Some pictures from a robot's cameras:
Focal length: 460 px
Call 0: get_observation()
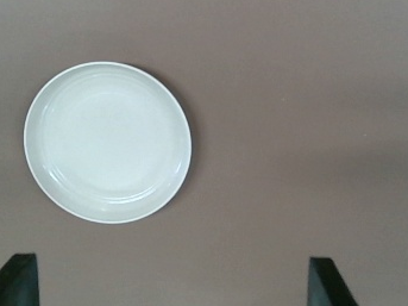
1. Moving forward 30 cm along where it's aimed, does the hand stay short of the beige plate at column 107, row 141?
Yes.
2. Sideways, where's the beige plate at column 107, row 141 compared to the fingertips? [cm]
10.7 left
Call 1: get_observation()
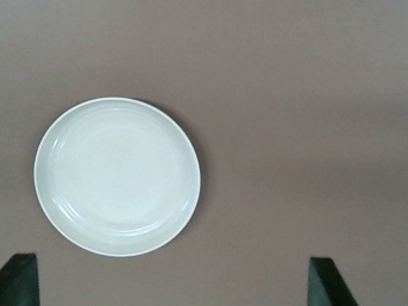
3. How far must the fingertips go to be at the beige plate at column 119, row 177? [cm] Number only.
41.7
